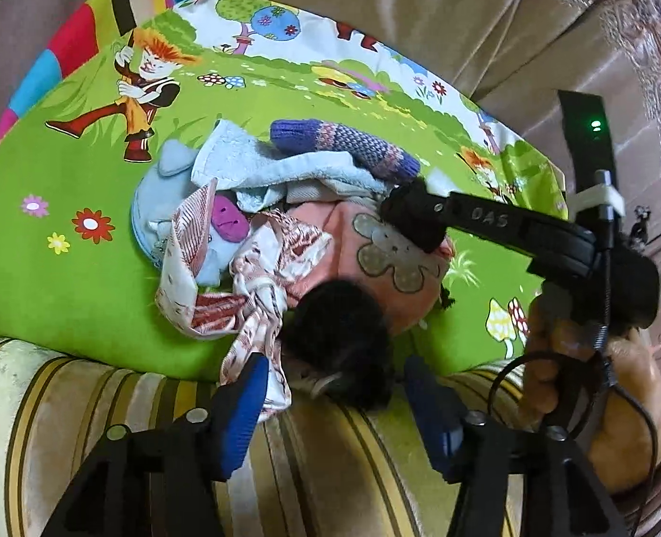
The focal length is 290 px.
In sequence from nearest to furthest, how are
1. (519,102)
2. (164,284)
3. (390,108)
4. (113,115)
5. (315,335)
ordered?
(164,284) < (315,335) < (113,115) < (390,108) < (519,102)

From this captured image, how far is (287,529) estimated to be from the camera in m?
0.08

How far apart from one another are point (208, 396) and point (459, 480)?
0.406 ft

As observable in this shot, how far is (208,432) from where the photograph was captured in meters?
0.07

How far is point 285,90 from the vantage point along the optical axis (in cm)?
34.3

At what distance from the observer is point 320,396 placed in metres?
0.15

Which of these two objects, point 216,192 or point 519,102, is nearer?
point 216,192

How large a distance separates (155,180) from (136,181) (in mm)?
39

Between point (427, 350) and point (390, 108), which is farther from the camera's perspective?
point (390, 108)

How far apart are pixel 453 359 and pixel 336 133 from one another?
0.22 meters

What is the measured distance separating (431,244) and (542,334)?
0.11 meters

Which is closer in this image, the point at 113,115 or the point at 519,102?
the point at 113,115

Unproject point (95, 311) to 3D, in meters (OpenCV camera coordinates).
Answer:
(-0.146, 0.025, 0.138)

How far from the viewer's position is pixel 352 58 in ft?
1.62

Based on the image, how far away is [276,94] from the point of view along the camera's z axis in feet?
1.08

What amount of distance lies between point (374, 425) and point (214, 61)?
0.47 meters

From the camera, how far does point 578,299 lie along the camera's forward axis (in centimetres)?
11.0

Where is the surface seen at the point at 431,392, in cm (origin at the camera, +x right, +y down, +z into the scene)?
(3.4, 4.1, 8.8)

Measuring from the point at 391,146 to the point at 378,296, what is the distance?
0.392 feet

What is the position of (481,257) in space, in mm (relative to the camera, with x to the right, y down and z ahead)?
(194, -16, 345)

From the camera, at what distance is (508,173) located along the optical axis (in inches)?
21.99

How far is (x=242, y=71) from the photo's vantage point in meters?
0.33

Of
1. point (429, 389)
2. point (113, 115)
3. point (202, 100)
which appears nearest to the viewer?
point (429, 389)
